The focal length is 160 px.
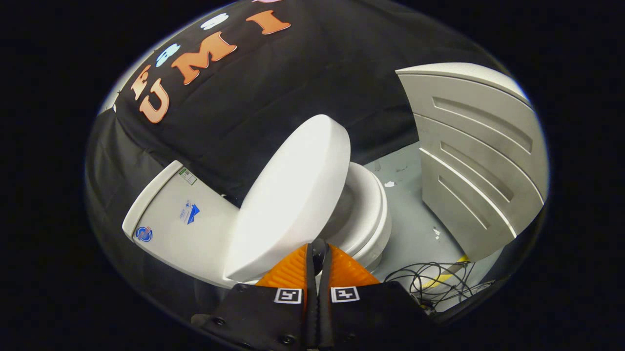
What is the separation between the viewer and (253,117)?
34.53 inches

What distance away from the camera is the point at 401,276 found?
435 mm

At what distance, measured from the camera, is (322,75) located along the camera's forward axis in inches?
30.03

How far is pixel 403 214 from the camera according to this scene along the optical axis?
675 millimetres

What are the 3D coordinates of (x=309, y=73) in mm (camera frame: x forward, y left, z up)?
(745, 46, 736)

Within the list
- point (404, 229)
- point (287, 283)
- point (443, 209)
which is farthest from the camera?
point (404, 229)

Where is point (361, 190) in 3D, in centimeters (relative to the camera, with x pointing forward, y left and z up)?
(33.5, -9.7, -3.0)

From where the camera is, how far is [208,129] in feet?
2.78

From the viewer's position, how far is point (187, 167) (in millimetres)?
1015

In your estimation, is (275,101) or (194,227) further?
(275,101)

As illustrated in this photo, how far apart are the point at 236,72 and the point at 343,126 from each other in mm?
855

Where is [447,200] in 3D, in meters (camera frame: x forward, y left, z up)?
(0.370, -0.426, -0.080)

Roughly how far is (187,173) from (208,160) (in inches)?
27.32

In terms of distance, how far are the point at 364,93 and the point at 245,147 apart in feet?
3.05

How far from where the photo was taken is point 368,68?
74.2 centimetres

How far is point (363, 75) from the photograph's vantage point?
78.0cm

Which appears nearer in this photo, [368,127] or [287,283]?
[287,283]

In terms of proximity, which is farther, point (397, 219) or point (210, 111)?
point (210, 111)

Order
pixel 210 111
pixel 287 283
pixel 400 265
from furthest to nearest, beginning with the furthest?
pixel 210 111 > pixel 400 265 > pixel 287 283

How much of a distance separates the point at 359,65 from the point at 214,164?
1346 millimetres

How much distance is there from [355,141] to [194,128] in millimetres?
1206

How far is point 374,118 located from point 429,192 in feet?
2.50

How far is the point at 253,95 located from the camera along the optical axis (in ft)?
2.55
